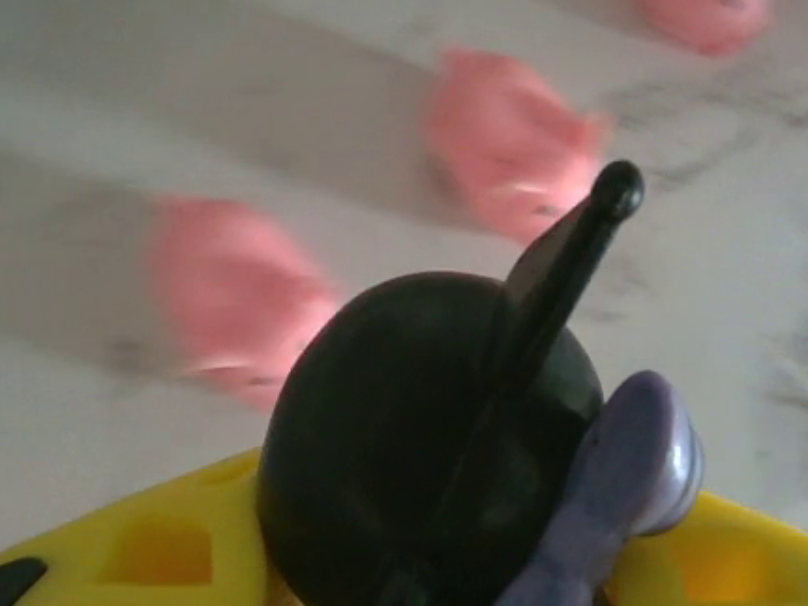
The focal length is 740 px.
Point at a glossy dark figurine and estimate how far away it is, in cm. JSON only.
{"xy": [430, 421], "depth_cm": 6.8}
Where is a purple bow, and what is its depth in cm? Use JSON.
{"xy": [634, 481], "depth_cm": 6.2}
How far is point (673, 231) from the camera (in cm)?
18.3
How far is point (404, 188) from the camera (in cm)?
17.8
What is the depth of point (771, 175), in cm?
18.9
